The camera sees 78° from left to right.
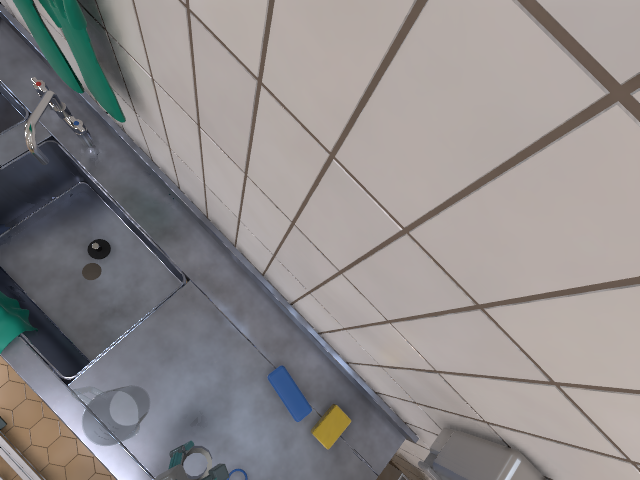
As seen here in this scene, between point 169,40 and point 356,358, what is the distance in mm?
801

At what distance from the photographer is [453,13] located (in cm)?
23.3

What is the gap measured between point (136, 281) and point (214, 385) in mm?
519

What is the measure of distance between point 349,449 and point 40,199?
4.144ft

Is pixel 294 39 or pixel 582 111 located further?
pixel 294 39

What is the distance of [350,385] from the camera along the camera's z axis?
3.785 feet

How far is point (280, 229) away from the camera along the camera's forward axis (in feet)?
2.417

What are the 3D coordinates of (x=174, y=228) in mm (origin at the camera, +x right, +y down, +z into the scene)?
(-426, -34, 1151)

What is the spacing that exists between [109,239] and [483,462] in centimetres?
129.3

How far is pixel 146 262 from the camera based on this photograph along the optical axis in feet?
4.539

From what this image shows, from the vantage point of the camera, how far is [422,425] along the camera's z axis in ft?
3.246

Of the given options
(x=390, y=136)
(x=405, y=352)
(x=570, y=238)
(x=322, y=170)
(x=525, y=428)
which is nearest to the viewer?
(x=570, y=238)

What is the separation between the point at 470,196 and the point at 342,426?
0.940 meters

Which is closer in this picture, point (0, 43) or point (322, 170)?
point (322, 170)

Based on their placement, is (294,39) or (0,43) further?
(0,43)

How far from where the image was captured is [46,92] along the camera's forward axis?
3.265 ft

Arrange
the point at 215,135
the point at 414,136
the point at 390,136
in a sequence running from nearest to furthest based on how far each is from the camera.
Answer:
the point at 414,136, the point at 390,136, the point at 215,135

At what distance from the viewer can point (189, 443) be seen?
0.779m

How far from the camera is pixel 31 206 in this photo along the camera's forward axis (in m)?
1.304

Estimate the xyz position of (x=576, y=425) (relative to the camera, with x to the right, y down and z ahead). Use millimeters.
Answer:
(296, 214, 454)

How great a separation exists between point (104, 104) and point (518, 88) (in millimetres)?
830

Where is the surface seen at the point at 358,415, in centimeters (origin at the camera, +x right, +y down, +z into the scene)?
(11.1, 50.7, 113.7)

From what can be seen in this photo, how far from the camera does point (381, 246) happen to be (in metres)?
0.499
